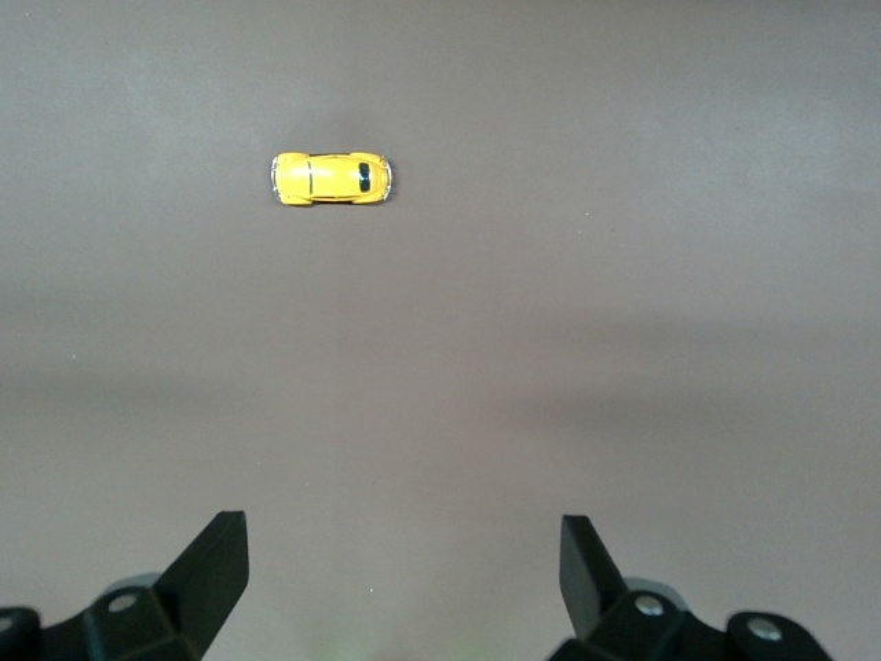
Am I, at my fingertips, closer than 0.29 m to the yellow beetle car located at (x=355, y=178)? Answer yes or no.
no

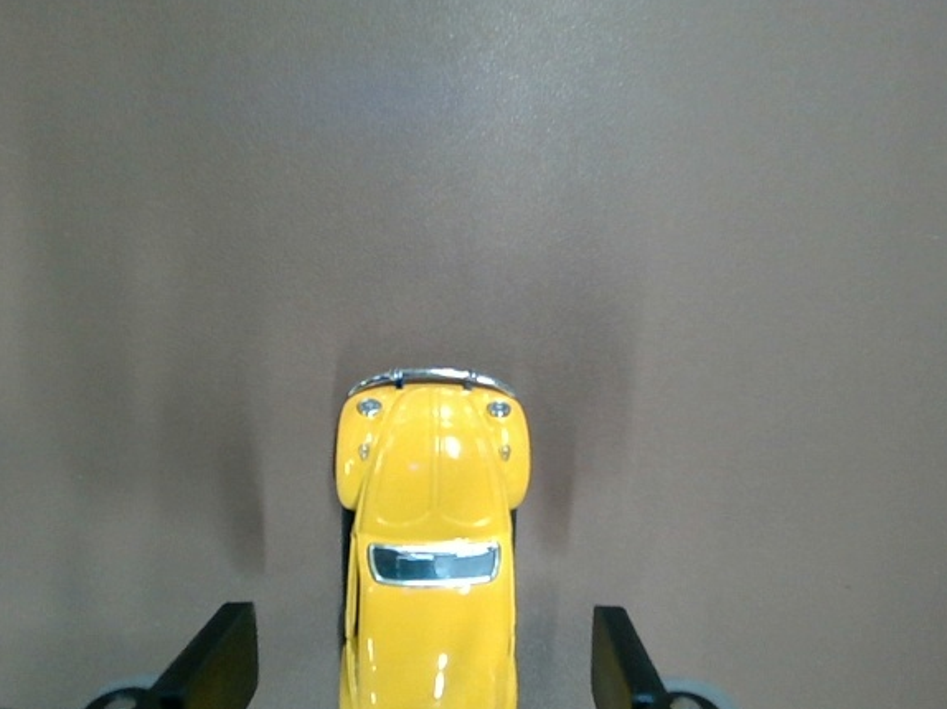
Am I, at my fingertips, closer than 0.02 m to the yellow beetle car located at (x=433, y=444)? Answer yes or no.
no

